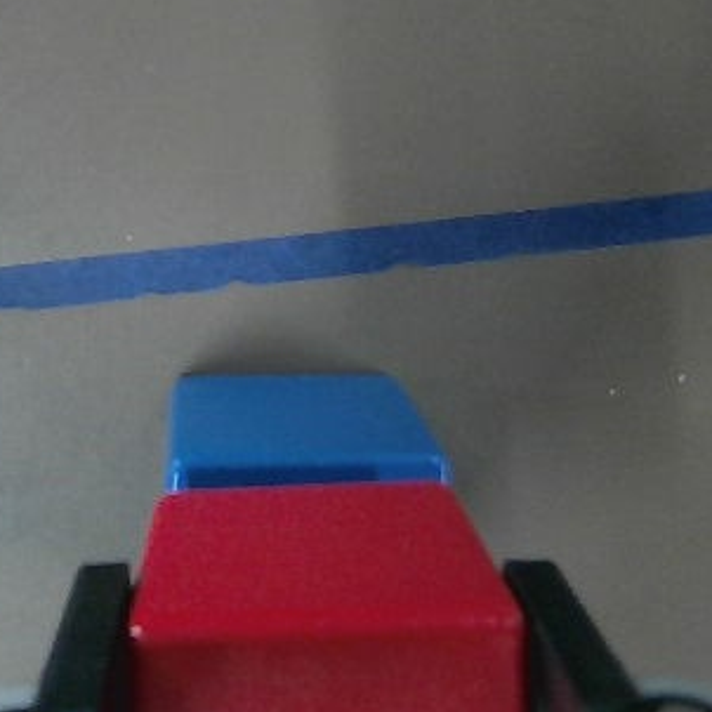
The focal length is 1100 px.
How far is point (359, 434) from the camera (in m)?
0.201
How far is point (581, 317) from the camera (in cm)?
23.8
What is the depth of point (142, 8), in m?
0.224
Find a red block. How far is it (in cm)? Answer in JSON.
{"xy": [321, 642], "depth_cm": 13.6}
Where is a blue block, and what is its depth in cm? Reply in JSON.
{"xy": [302, 427], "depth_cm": 20.4}
